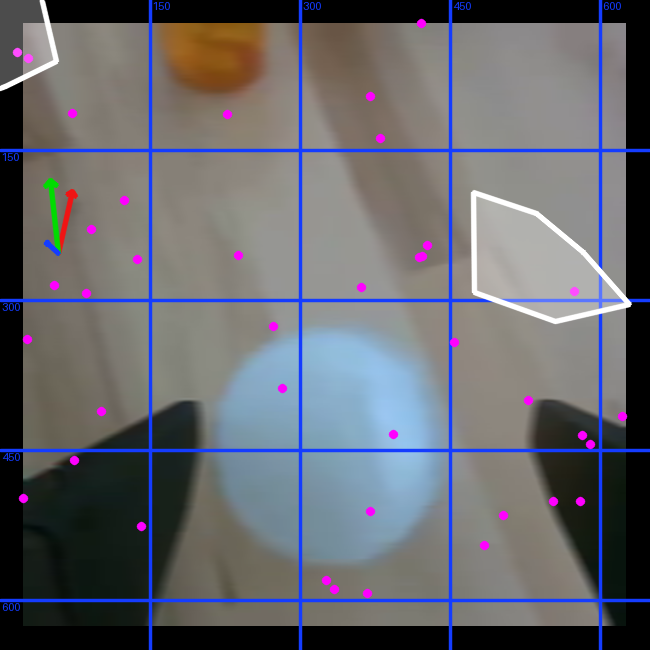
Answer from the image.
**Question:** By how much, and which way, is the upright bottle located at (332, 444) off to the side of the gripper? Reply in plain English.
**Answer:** It comes to 0.8 cm left.

